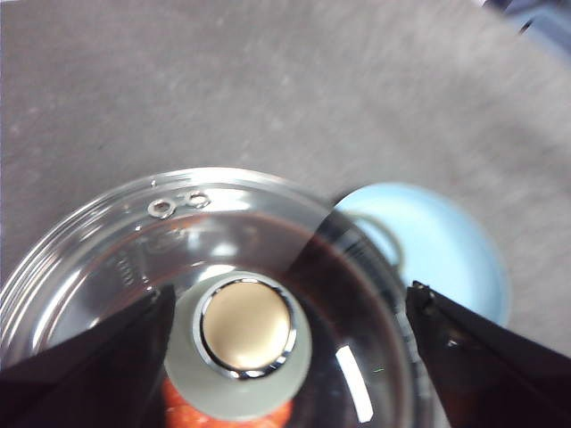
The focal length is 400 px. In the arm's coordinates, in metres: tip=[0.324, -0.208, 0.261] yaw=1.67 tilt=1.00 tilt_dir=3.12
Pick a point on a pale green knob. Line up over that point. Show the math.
Pale green knob: at (242, 342)
Spot straight below the gripper: (269, 350)
Offset right in the picture ≈ -0.013 m
Offset up in the picture ≈ 0.002 m
Picture right, in the arm's axes = (cos(yaw), sin(yaw)) = (cos(1.67), sin(1.67)) = (-0.099, 0.995)
Picture up, in the arm's axes = (-sin(yaw), cos(yaw)) = (-0.995, -0.099)
Move = offset right × picture right + offset up × picture up = -0.013 × (-0.099, 0.995) + 0.002 × (-0.995, -0.099) = (-0.001, -0.013) m
New position = tip + move = (0.324, -0.208) + (-0.001, -0.013) = (0.323, -0.221) m
Length of the move = √((-0.001)² + (-0.013)²) = 0.013 m
Lined up to begin with (within 0.02 m)? 0.013 < 0.02, so yes
